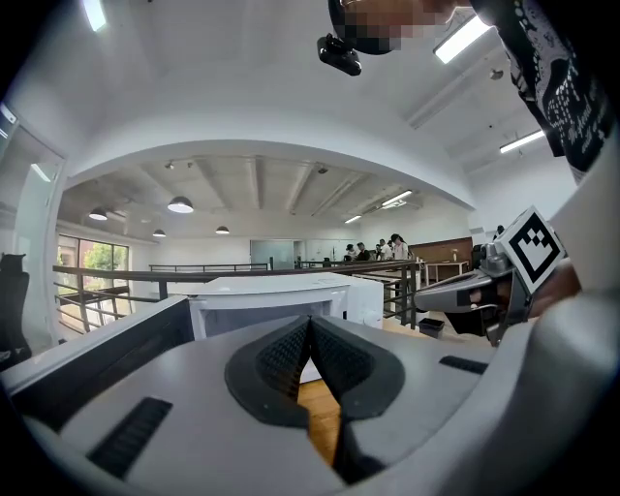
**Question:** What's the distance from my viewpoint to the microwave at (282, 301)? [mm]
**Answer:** 281

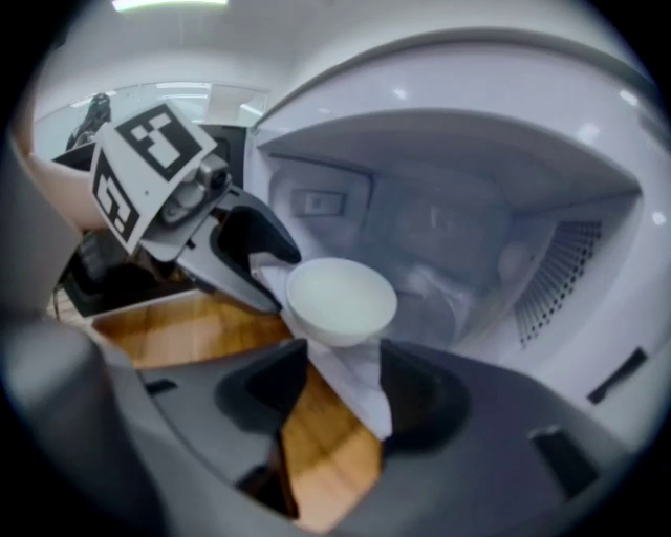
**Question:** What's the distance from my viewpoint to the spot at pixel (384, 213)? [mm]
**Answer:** 347

